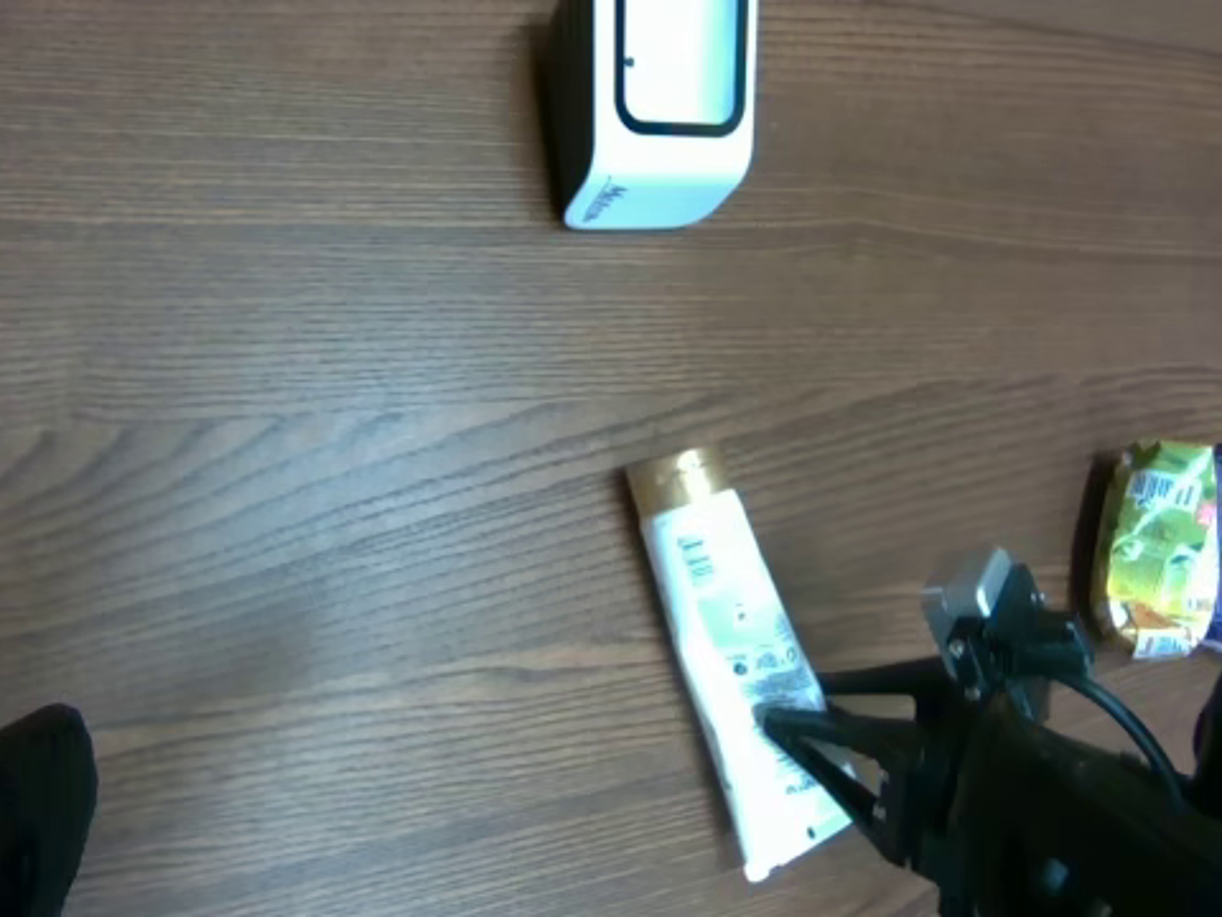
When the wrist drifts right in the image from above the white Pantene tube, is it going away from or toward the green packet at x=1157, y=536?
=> toward
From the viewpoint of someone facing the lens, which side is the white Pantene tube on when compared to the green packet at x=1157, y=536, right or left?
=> right
